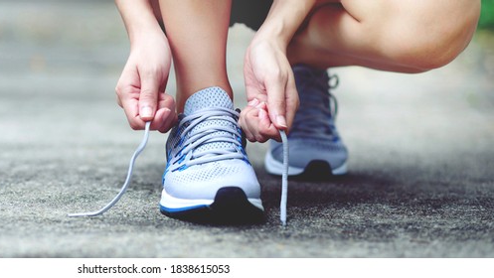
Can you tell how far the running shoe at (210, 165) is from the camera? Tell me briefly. About 47.1 inches.
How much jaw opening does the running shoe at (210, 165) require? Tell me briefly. About 3.4 inches, judging by the image.
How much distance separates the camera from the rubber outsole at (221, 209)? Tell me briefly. Maybe 45.7 inches.
